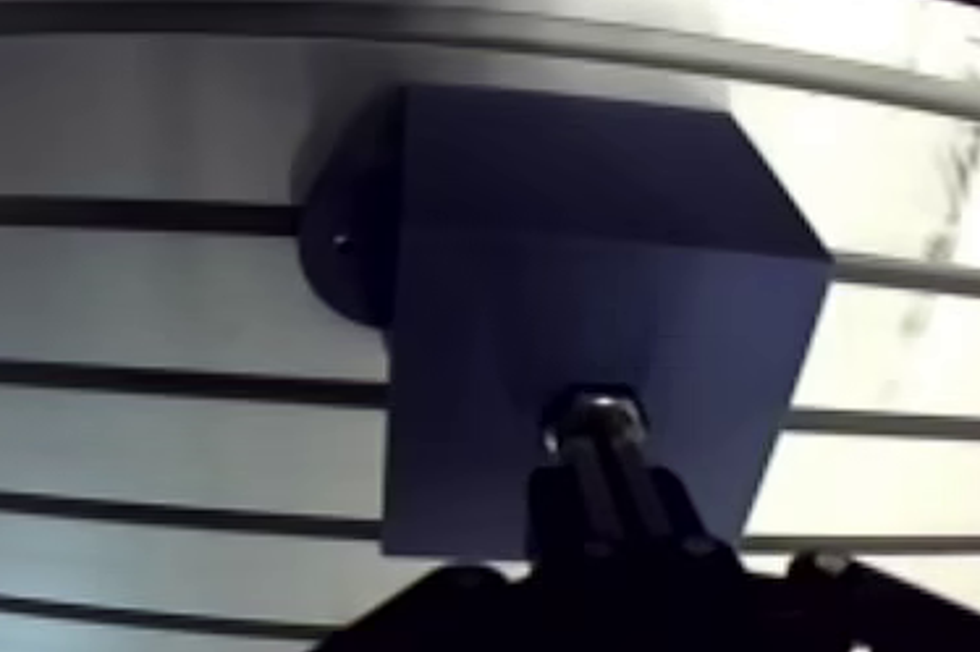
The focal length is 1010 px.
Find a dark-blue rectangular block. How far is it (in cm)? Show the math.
Pixel: (614, 265)
Edges: (390, 320), (809, 335)
Apparent span = √((809 - 390)² + (335 - 320)²) = 419 px
Physical span ≈ 7.4 cm
Distance = focal length × physical span / apparent span = 1010 × 7.4 / 419 = 17.8 cm
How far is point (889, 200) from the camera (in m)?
0.23
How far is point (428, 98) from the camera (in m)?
0.21
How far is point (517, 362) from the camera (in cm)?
17.4
